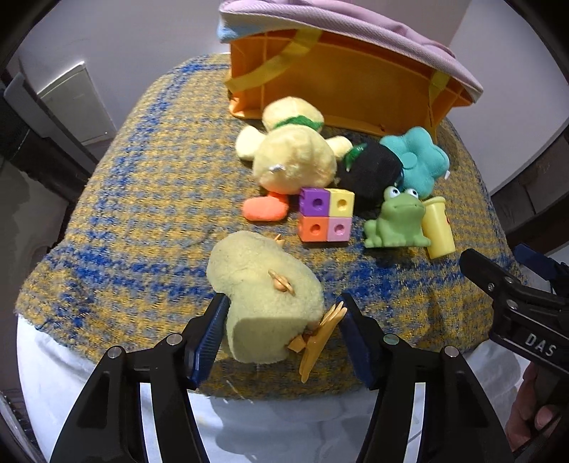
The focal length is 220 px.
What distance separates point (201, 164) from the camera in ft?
0.660

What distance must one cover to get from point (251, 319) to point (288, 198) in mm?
126

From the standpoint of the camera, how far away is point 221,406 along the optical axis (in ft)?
0.438

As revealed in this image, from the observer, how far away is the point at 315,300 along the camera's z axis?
10.9 cm

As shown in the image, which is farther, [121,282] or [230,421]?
[121,282]

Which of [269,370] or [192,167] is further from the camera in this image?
[192,167]

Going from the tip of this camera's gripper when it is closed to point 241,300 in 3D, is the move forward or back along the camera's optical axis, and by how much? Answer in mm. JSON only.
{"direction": "back", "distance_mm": 31}

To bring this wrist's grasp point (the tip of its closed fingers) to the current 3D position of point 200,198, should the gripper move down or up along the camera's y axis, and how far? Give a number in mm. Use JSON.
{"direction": "up", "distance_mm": 71}

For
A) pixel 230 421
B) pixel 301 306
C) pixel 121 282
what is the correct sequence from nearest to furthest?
pixel 301 306, pixel 230 421, pixel 121 282

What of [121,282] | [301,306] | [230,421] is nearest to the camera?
[301,306]

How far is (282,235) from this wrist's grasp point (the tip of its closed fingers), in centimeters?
6.7

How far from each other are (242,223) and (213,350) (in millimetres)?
120

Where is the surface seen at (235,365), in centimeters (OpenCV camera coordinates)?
(-3.7, 10.0, 14.8)

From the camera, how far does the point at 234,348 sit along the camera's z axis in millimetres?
96

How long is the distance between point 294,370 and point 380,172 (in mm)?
176

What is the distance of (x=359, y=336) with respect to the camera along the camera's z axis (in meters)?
0.078

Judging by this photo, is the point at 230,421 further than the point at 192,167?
No

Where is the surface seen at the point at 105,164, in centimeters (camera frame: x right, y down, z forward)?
(-22.2, -9.1, 19.2)

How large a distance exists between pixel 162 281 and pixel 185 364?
0.119m

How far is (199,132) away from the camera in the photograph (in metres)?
0.217

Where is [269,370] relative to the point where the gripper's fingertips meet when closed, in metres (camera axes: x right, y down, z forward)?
(-0.010, 0.069, 0.018)

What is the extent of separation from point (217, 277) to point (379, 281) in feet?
0.462

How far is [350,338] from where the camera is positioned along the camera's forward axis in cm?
8.6

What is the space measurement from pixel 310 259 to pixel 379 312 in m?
0.079

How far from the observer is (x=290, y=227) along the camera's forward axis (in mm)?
189

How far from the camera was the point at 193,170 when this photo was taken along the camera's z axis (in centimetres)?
19.8

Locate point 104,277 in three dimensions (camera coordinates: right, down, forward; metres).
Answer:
(-0.170, 0.037, 0.152)
